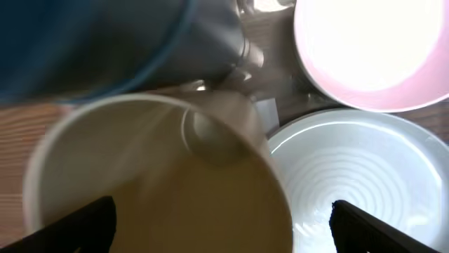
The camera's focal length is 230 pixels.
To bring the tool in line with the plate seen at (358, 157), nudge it right.
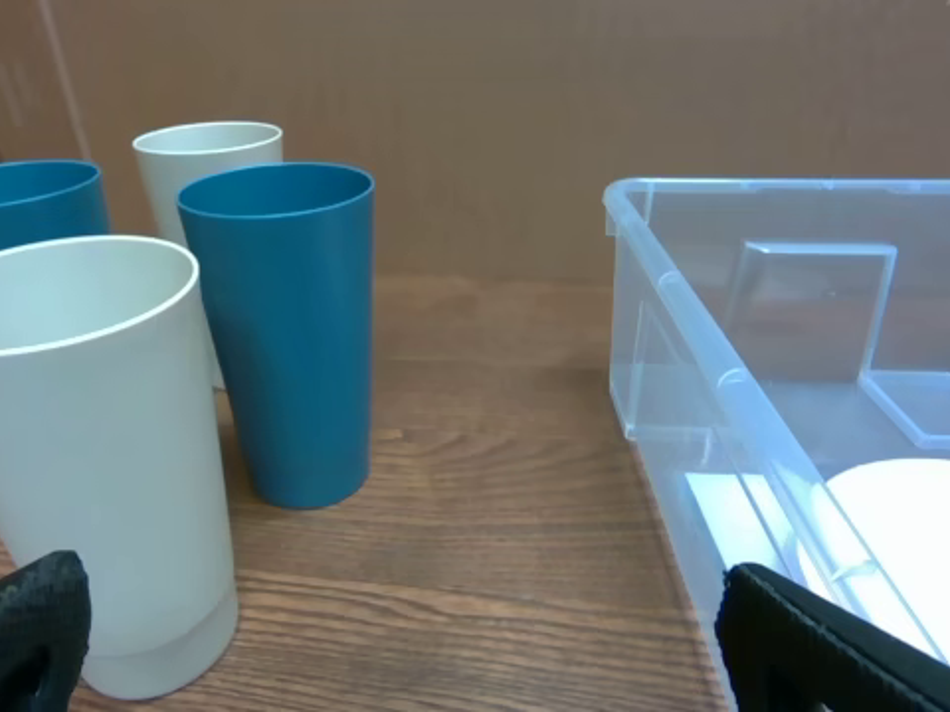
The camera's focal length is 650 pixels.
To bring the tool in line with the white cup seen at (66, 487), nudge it left.
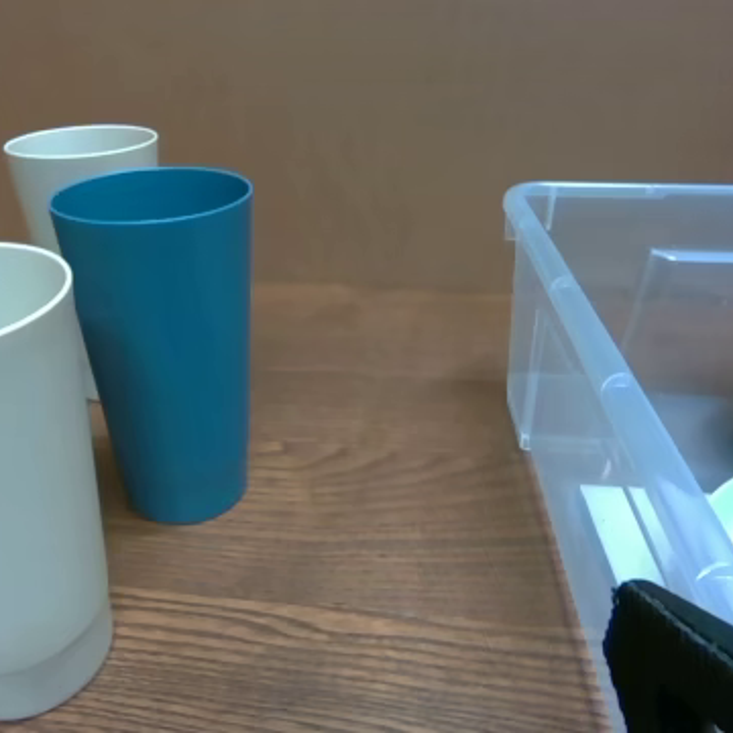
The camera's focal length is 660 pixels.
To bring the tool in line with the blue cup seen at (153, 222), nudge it left.
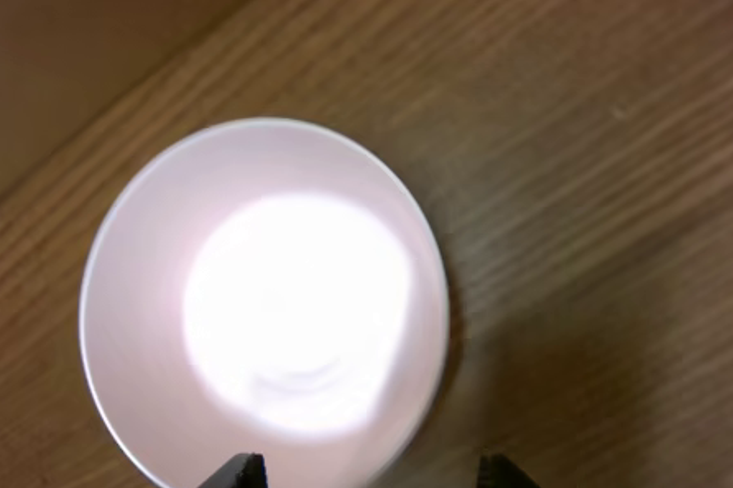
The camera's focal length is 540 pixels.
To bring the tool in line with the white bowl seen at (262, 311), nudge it left.
